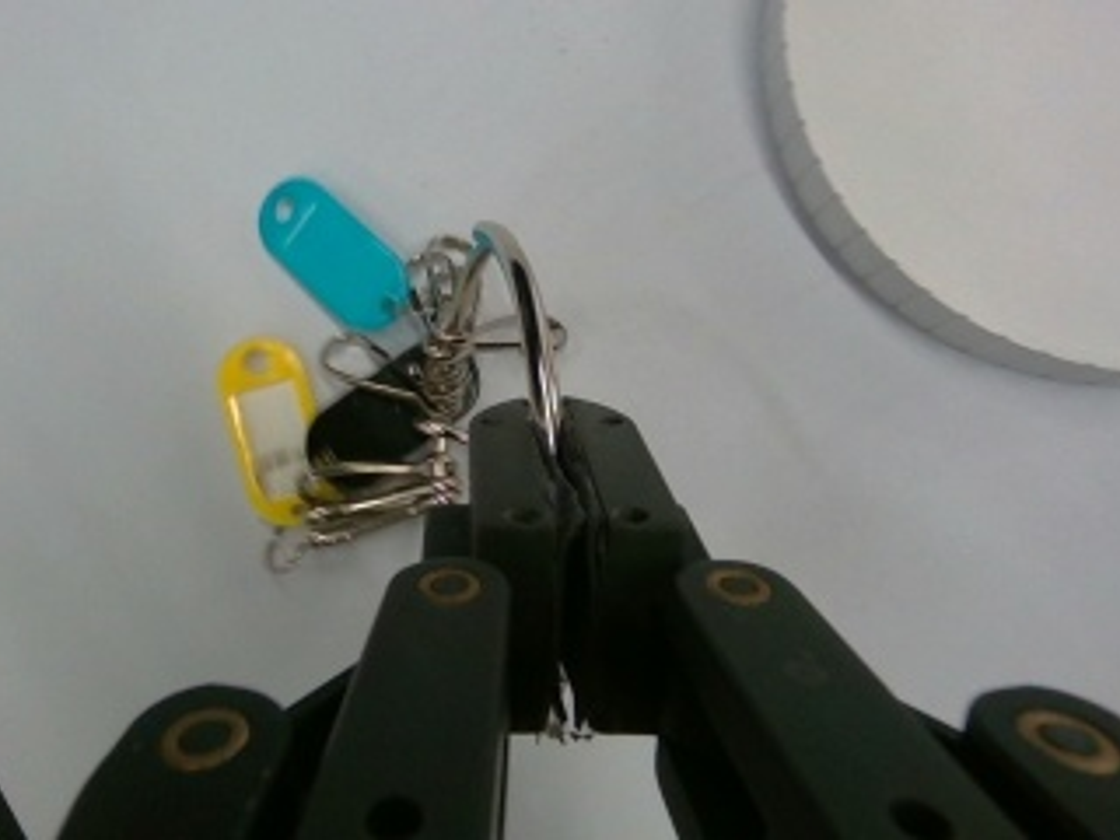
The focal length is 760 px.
The yellow tag seen at x=260, y=428 measures 0.7 in across.
The true width of the blue tag seen at x=337, y=253 is 0.8 in.
The distance between the lens and the yellow tag seen at x=260, y=428 is 7.5 in.
